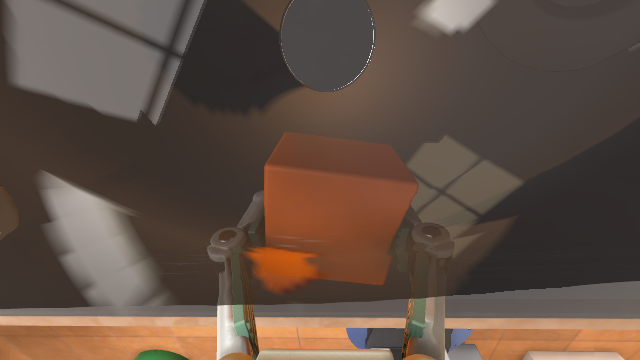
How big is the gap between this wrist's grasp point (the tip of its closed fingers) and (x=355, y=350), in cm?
8.3

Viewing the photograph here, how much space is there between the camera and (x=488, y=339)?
1.204 meters

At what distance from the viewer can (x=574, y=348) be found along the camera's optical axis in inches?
47.81

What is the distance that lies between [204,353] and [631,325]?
5.827 feet

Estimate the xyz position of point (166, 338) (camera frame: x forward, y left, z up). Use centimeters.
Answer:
(131.2, 89.0, -91.9)

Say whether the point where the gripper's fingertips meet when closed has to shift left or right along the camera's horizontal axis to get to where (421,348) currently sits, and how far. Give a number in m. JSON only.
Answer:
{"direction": "right", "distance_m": 0.025}

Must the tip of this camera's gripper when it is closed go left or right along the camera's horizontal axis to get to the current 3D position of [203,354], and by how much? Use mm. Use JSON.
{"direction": "left", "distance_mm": 716}

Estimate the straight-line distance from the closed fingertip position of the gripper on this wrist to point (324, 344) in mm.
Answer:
1466

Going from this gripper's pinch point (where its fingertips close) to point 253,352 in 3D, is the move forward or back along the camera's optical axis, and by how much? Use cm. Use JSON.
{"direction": "back", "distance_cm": 5.7}

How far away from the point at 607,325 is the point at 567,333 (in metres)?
1.198

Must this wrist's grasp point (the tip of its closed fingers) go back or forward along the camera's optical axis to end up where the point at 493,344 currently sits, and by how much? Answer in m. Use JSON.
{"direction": "forward", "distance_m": 1.089}

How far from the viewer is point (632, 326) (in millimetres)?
395

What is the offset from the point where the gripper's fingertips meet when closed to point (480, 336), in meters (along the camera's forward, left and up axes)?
(1.060, -0.842, -0.805)

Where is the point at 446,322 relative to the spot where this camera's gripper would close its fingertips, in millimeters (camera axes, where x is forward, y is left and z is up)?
(274, -224, -236)

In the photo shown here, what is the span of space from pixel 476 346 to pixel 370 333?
90.7 cm

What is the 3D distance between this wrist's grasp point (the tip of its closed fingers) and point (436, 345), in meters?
0.079

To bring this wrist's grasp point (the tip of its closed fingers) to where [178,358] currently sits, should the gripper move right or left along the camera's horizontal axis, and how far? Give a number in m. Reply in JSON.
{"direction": "left", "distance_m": 0.863}

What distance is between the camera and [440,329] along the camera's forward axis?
0.071 metres

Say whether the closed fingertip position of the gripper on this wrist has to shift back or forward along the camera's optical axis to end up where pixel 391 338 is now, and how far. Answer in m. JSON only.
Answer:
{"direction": "forward", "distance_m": 0.651}

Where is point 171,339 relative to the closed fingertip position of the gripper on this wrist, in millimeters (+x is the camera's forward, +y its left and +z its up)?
(1181, 869, -906)
